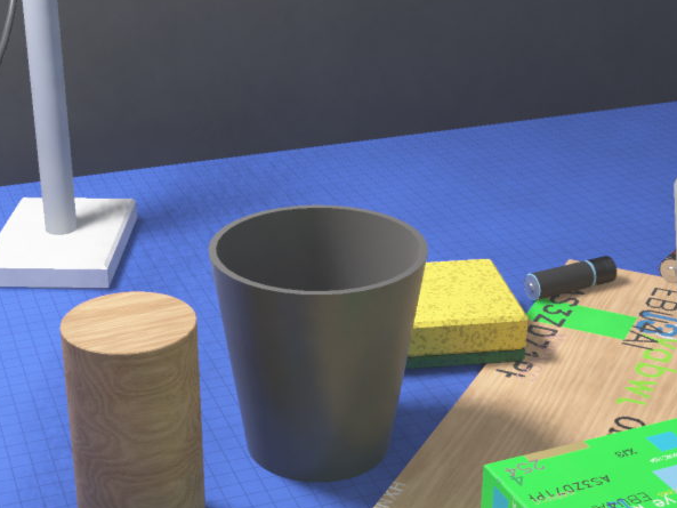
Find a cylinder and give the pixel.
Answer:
[135,425]

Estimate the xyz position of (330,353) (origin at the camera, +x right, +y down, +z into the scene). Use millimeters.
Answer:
(-3, 38, 489)

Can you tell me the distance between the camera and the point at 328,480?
1.718ft

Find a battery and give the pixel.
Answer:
[570,277]

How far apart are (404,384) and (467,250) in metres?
0.158

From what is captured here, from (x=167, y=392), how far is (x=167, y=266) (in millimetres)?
269

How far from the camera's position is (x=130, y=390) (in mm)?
444

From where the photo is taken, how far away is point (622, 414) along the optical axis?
22.42 inches

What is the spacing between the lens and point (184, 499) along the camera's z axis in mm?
473

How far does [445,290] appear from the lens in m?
0.627

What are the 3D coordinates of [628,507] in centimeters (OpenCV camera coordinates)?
(8.7, 7.6, 38.8)

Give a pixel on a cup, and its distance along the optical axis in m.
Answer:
(317,343), 0.486 m

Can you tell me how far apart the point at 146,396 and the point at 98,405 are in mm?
18

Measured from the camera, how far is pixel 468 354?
1.990 feet

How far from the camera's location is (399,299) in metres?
0.492

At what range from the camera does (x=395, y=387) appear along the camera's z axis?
0.521 meters
